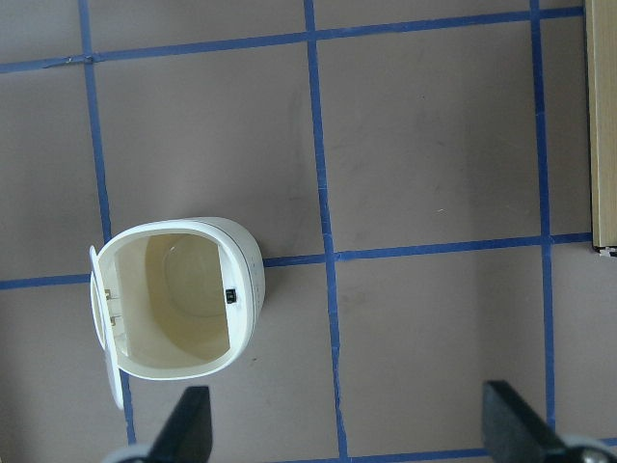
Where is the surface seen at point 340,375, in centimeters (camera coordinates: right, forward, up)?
(3.0, 50.5, -16.7)

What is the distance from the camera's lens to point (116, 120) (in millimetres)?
481

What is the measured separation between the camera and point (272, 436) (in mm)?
513

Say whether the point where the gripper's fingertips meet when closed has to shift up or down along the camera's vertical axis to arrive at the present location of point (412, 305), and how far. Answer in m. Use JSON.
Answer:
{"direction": "down", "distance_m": 0.025}

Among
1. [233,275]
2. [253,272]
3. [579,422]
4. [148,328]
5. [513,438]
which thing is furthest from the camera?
[579,422]

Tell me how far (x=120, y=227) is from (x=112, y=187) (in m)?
0.044

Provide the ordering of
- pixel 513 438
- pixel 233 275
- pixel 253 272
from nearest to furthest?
pixel 513 438 < pixel 233 275 < pixel 253 272

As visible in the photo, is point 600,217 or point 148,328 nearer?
point 148,328

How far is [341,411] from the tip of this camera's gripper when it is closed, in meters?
0.380

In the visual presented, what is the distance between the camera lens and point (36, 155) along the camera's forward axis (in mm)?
485

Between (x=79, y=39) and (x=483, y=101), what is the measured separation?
1.429ft

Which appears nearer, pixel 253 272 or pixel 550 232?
pixel 253 272

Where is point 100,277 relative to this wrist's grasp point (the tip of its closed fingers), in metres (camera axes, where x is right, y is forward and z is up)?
(-0.180, 0.193, 0.021)

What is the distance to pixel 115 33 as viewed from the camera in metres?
0.473

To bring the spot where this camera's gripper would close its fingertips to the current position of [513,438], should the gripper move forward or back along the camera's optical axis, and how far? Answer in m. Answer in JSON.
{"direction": "back", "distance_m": 0.037}

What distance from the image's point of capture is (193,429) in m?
0.123

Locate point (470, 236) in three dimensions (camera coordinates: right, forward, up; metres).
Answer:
(0.171, 0.486, -0.009)

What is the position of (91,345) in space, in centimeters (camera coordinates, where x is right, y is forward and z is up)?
(-25.4, 50.7, -13.4)

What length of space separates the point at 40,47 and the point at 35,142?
10.1 cm

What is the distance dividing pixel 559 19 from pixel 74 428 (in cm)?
70.4

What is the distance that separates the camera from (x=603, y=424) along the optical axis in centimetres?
50.3

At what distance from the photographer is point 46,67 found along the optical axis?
477 mm

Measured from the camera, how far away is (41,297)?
501 mm

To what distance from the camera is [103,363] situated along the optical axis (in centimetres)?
50.9

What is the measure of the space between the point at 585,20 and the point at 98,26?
51.2cm

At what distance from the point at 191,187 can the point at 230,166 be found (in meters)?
0.049

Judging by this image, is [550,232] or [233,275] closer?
[233,275]
